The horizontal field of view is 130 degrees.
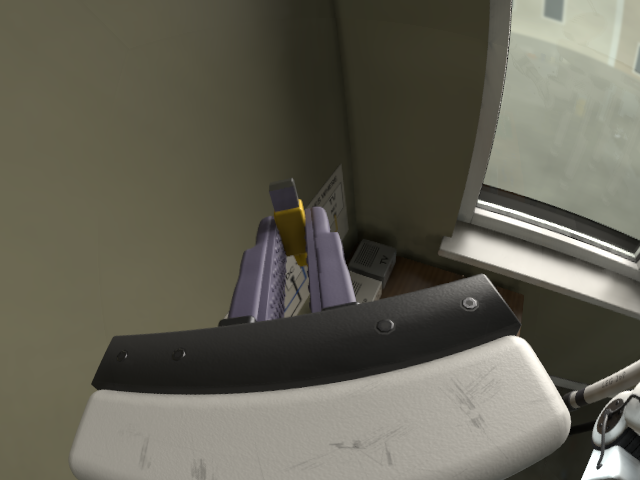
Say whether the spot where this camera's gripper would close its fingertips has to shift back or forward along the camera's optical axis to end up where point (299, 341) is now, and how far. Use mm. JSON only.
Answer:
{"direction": "back", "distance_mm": 92}

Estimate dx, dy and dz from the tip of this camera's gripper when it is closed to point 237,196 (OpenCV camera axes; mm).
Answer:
(-116, -62, 276)

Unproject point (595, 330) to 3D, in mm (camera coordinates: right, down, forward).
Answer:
(1091, 358, 697)

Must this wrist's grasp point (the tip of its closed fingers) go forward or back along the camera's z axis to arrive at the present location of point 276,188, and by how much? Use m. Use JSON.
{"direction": "back", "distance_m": 0.026}

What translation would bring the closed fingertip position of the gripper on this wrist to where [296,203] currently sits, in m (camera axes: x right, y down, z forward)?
(0.002, -0.010, -0.021)

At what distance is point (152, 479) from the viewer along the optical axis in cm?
3.2

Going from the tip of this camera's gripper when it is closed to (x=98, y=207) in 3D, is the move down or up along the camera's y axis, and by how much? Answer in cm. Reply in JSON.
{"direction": "up", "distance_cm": 2.7}

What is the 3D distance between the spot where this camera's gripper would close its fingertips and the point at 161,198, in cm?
23.9

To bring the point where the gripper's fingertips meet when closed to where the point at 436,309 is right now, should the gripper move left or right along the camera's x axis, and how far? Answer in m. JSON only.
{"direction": "right", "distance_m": 0.040}

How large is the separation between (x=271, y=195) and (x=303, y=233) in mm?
25

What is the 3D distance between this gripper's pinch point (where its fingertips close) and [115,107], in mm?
242

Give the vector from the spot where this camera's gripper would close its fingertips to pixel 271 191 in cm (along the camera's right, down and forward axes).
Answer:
(-0.9, -1.5, -2.6)

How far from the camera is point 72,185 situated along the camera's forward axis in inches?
7.78

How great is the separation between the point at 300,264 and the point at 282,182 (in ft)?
0.155

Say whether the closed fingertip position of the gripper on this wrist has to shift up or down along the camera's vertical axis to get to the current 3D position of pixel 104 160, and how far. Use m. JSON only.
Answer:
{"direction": "up", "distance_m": 0.075}

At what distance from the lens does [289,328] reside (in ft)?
0.208

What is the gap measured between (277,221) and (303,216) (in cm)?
1.3

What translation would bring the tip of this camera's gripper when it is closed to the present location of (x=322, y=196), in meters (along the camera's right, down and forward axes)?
(0.019, -0.100, 0.535)

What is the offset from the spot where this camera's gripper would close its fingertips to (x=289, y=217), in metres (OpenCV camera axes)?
(-0.001, -0.004, -0.020)

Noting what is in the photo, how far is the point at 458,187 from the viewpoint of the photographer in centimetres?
67.6
